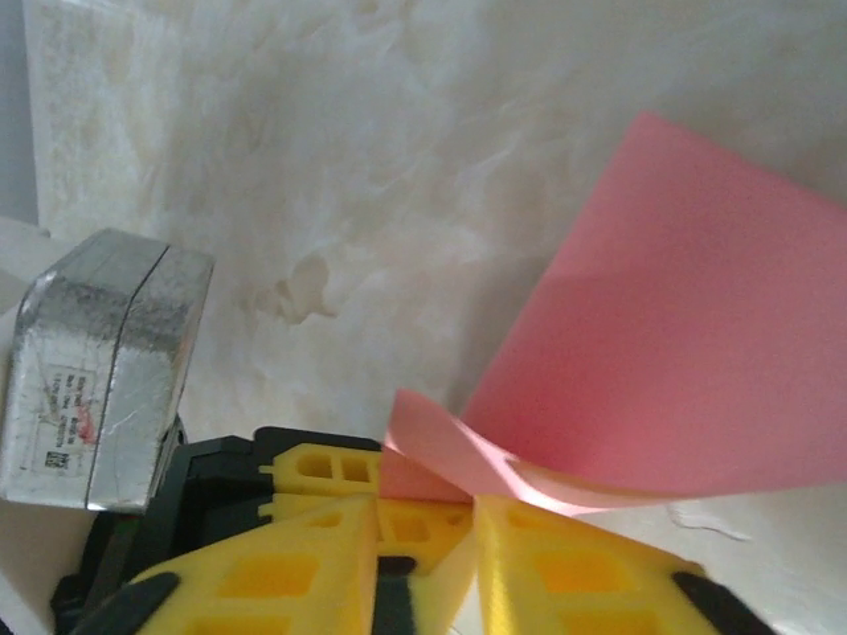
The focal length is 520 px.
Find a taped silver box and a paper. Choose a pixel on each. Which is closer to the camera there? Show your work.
Taped silver box: at (106, 371), depth ≈ 8.7 cm
Paper: at (662, 356), depth ≈ 11.3 cm
Comparison: 8.7 < 11.3
Closer to the camera: taped silver box
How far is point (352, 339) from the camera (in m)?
0.20
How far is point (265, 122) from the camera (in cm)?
23.4
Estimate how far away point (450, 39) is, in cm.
15.7
